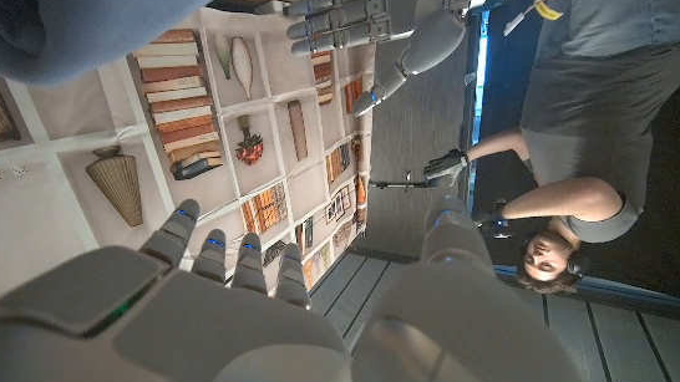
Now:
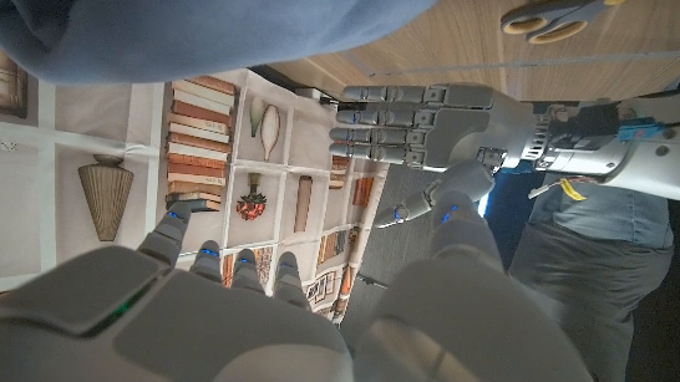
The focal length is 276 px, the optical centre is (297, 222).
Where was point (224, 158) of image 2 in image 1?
[209, 111]
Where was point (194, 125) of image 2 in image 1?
[169, 88]
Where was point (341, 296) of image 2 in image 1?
[359, 207]
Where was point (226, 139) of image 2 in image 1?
[203, 92]
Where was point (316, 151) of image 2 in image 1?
[296, 70]
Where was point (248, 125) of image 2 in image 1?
[219, 67]
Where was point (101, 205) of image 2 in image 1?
[119, 196]
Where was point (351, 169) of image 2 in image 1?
[337, 77]
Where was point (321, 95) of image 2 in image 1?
[283, 4]
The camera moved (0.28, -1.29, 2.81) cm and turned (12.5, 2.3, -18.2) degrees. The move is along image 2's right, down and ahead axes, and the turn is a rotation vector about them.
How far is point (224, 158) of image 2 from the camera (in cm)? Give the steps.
Match in image 1: (209, 111)
Lens distortion: small, but non-square pixels can throw off triangulation
Depth by eye ≈ 61.7 cm
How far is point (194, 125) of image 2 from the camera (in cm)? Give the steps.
Match in image 1: (169, 88)
Lens distortion: small, but non-square pixels can throw off triangulation
Depth by eye ≈ 54.7 cm
